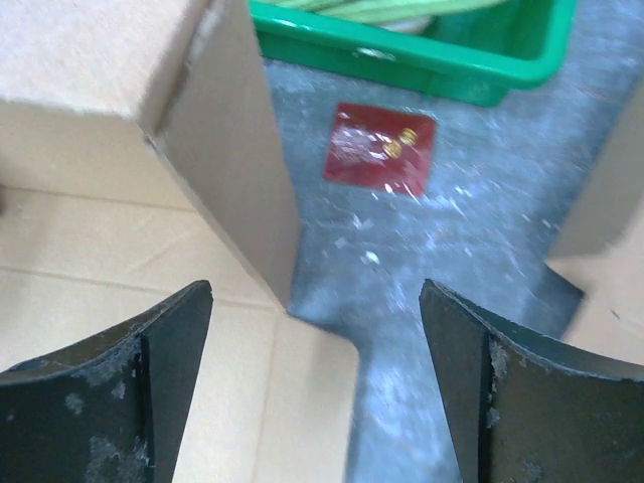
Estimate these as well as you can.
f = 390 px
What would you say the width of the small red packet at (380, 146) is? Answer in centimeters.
Approximately 7.0 cm.
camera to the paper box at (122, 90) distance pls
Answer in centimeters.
Close to 7.8 cm.
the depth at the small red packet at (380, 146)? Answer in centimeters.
Looks like 27.3 cm.
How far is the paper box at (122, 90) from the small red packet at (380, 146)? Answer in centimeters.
Around 21.5 cm.
